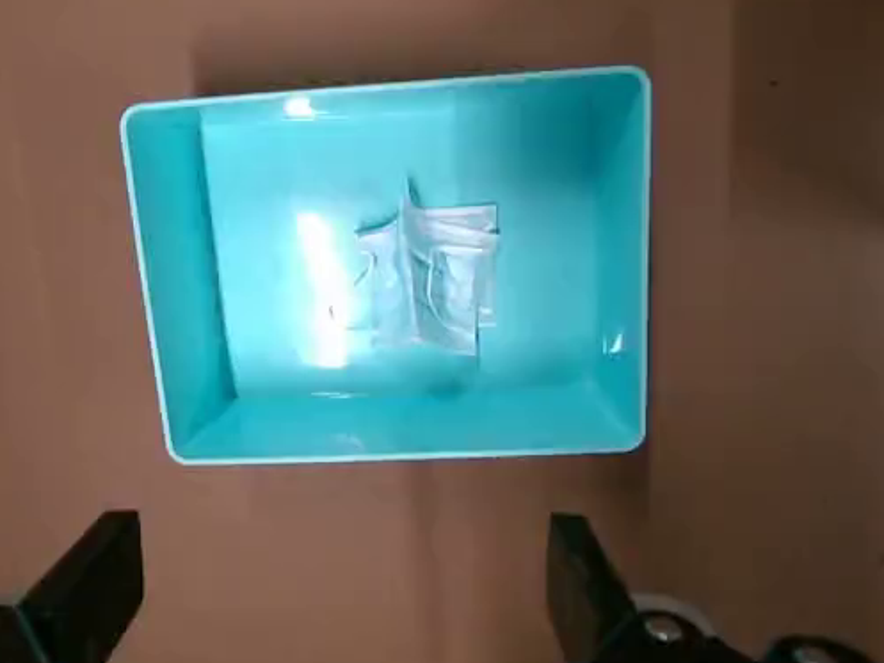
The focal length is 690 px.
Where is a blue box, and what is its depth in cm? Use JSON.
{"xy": [176, 281], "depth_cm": 48.7}
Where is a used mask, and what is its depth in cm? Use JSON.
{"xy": [431, 281], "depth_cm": 53.5}
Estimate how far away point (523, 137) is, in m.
0.51
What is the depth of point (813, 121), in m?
0.49
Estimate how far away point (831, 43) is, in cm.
47.9
